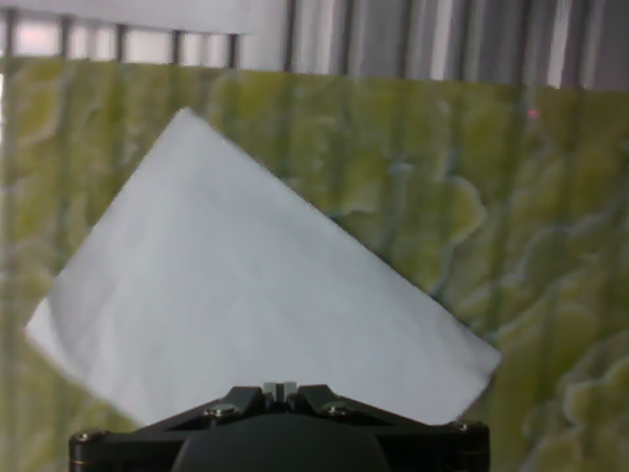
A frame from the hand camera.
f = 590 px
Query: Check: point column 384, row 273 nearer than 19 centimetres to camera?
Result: Nope.
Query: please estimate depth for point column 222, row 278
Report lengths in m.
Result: 0.428
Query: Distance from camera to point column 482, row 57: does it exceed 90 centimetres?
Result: Nope.
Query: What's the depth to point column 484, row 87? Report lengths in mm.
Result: 407
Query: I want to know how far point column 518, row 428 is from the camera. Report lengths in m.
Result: 0.443
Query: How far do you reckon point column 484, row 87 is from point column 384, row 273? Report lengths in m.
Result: 0.144
